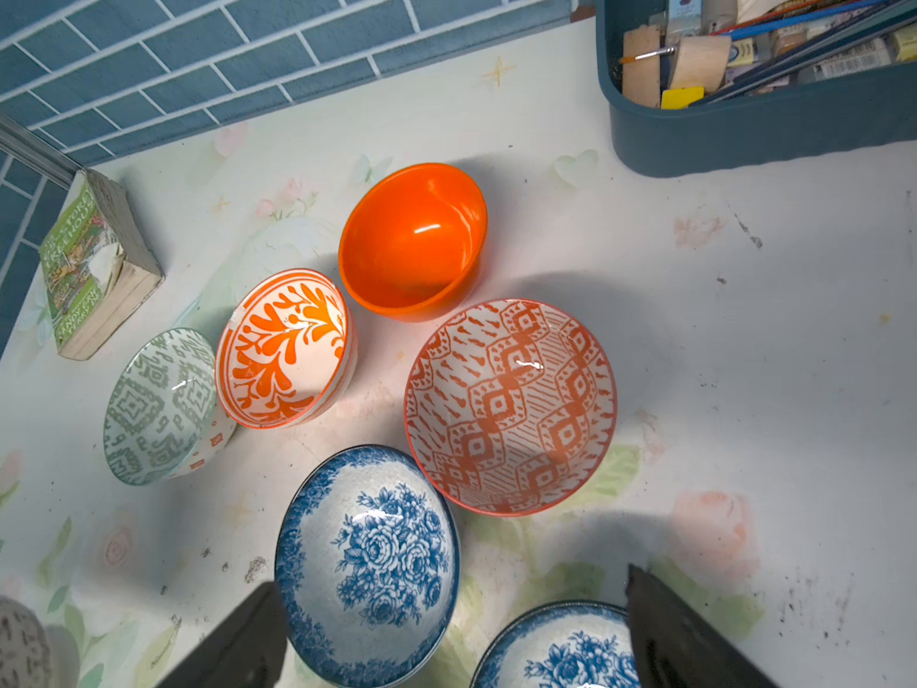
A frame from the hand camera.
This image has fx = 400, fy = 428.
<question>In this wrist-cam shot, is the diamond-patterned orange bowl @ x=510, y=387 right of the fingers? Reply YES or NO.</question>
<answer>YES</answer>
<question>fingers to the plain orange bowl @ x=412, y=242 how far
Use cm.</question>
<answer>The gap is 26.8 cm.</answer>
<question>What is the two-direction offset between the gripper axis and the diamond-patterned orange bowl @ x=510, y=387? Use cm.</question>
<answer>You'd move 4.2 cm right and 4.5 cm down.</answer>
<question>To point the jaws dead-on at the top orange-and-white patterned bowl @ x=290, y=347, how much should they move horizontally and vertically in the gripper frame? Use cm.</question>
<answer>Shift 13.1 cm left and 4.6 cm down.</answer>
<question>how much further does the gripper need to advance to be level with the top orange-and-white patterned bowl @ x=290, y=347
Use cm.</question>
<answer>Around 23.5 cm forward.</answer>
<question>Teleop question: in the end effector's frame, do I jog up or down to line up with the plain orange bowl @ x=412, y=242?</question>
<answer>The gripper should go up.</answer>
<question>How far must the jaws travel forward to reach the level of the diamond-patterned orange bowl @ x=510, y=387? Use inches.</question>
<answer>The diamond-patterned orange bowl @ x=510, y=387: 6.8 in.</answer>
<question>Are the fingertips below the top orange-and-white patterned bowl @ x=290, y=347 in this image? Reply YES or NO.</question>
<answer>YES.</answer>
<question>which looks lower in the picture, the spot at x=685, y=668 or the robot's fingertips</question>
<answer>In the picture, the spot at x=685, y=668 appears lower than the robot's fingertips.</answer>
